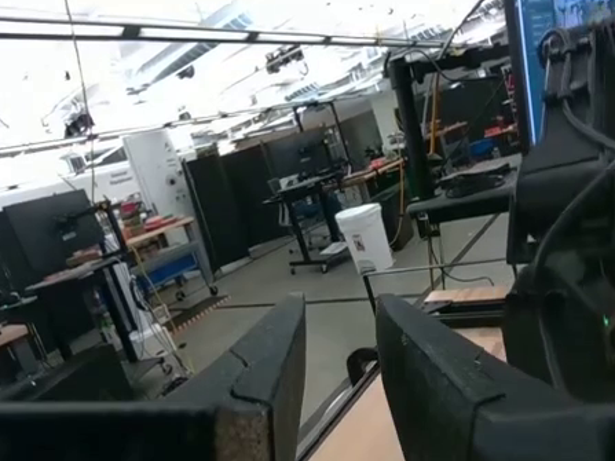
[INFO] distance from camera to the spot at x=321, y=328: 3.14 m.
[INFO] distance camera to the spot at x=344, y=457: 0.48 m.
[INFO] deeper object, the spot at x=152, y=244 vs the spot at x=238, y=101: The spot at x=238, y=101.
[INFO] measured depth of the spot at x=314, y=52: 5.33 m.
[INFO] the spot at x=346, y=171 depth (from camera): 4.87 m.
